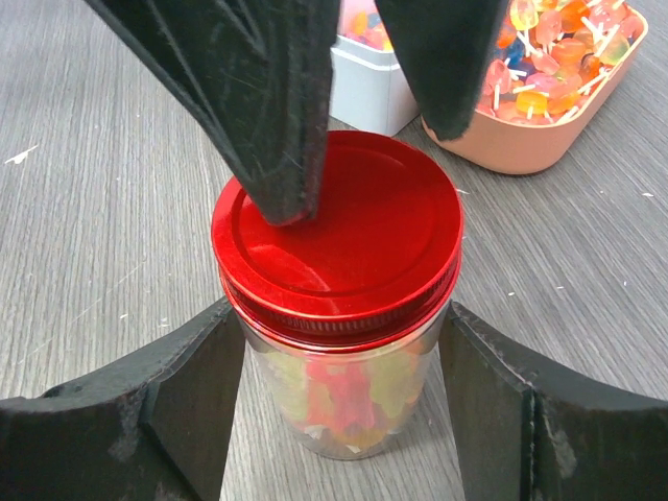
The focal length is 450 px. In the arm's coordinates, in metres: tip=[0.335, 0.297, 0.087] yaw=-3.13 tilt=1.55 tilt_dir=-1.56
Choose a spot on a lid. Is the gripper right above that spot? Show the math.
Lid: at (339, 279)
Going straight down, the gripper lands at: (342, 310)
Offset right in the image ≈ -0.002 m
Offset up in the image ≈ -0.021 m, ignoring height (the point only appears above the landing spot because of the viewpoint)
Image right, in the arm's axes = (cos(yaw), sin(yaw)) = (cos(-3.13), sin(-3.13)) = (-1.000, -0.012)
Image up, in the arm's axes = (-sin(yaw), cos(yaw)) = (0.012, -1.000)
Move = offset right * image right + offset up * image up = -0.002 * (-1.000, -0.012) + (-0.021) * (0.012, -1.000) = (0.002, 0.021) m
New position = tip + move = (0.335, 0.297) + (0.002, 0.021) = (0.337, 0.318) m
Length of the move = sqrt(0.002^2 + 0.021^2) = 0.021 m
Lined up (within 0.02 m)? 0.021 >= 0.02, so no
